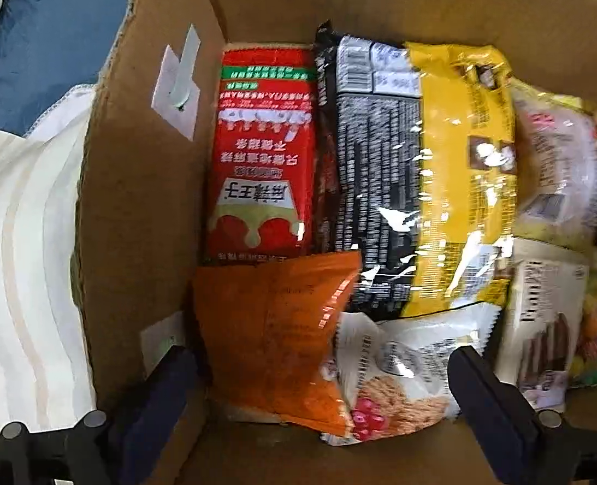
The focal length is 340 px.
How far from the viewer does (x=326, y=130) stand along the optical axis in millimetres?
159

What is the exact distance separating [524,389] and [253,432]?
16.6 cm

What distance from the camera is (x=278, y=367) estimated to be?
0.432 ft

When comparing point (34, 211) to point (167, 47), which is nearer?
point (167, 47)

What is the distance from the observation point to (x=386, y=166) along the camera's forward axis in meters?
0.148

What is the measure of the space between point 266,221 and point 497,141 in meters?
0.128

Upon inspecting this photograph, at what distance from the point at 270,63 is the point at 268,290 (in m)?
0.129

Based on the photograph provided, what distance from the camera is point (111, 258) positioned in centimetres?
9.7

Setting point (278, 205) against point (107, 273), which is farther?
point (278, 205)

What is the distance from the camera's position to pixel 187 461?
141mm

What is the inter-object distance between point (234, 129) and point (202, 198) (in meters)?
0.041

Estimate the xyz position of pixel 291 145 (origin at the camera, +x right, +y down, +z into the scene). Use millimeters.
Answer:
(-4, -51, 172)

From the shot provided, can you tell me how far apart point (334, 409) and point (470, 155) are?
14.0 cm

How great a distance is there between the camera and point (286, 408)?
0.140 meters

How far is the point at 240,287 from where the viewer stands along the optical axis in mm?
143

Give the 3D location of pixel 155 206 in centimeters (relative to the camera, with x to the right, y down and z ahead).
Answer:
(-5.8, -1.5, 12.6)

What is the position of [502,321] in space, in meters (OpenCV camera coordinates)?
(0.117, 0.045, 0.164)

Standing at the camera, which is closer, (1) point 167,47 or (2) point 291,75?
(1) point 167,47

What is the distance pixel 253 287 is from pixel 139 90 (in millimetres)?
92

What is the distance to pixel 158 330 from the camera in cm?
12.8

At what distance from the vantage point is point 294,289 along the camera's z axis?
134 mm
